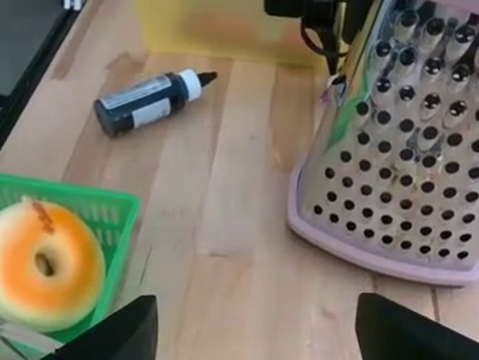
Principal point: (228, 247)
Input: x, y, z in mm of the small bottle relative to the camera (x right, y up, z backward)?
Output: (-62, 126, -392)
Input: pos of the grater relative to cam, x right, y up, z backward, in mm
Output: (111, 75, -199)
